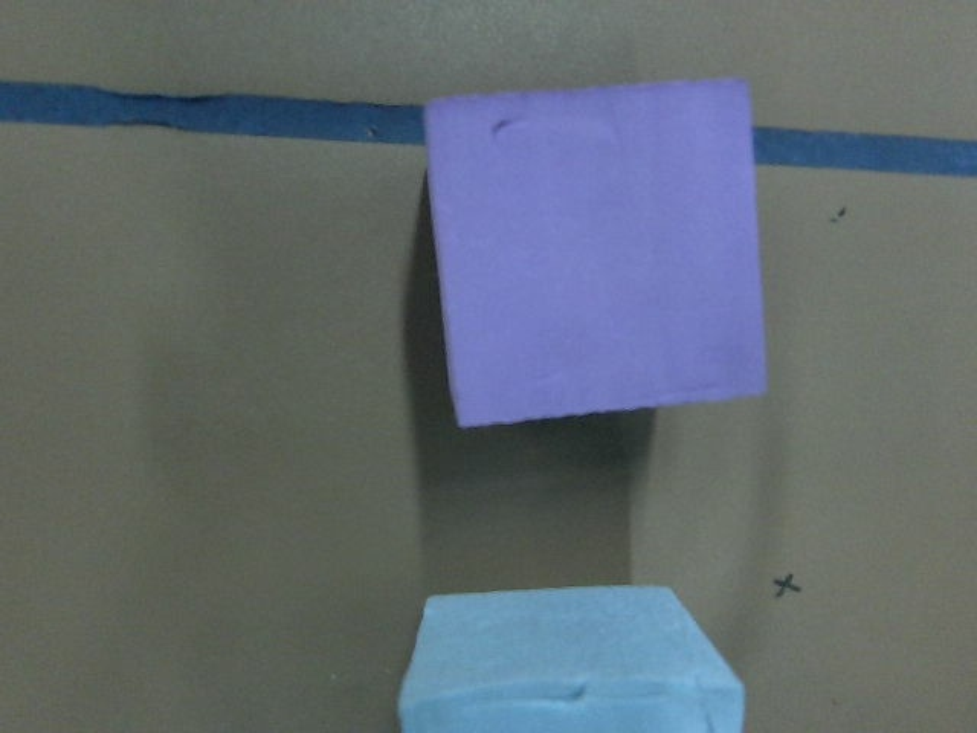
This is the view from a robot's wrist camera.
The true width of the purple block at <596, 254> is 6 cm.
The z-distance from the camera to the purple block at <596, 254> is 13 cm.
